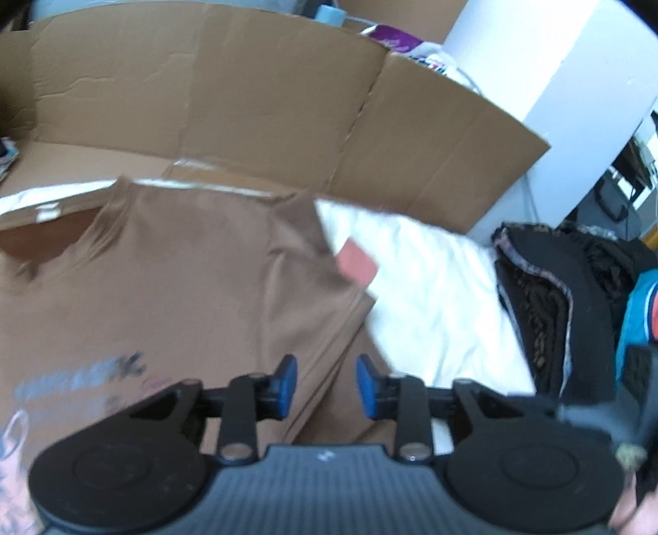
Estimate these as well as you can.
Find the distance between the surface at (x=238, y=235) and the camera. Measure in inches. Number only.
11.1
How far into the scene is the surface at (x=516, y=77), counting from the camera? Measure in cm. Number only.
29.2
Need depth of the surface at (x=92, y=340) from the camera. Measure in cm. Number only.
17.6
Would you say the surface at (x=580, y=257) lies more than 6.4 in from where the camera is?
Yep.
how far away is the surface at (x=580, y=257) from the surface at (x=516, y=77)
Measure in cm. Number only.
30.3
